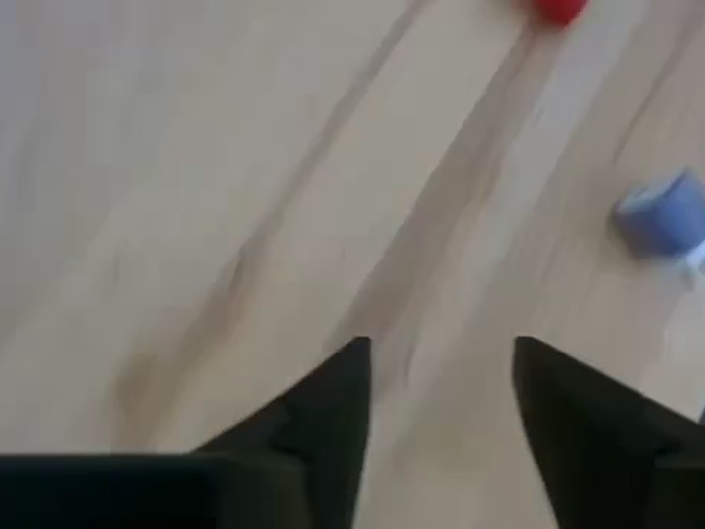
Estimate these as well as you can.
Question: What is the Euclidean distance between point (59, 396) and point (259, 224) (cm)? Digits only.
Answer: 8.9

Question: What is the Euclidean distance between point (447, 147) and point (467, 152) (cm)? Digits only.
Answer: 1.0

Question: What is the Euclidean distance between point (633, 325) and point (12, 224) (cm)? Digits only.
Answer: 25.7

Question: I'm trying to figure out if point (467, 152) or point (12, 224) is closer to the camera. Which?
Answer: point (12, 224)

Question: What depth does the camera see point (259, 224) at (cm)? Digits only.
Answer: 18.4

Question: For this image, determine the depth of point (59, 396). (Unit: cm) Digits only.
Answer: 17.0

